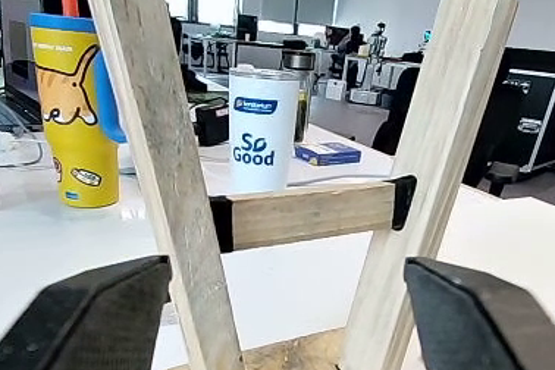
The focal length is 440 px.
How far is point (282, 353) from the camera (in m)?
0.290
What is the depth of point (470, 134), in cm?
22.7
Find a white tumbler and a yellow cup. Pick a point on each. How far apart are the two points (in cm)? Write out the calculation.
White tumbler: at (265, 96), depth ≈ 51.0 cm
Yellow cup: at (78, 107), depth ≈ 49.4 cm
Difference in the image plane ≈ 20.7 cm
Depth difference = 51.0 - 49.4 = 1.6 cm
Total distance = sqrt(difference in the image plane^2 + depth difference^2) = sqrt(20.7^2 + 1.6^2) = 20.8 cm
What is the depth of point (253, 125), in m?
0.524
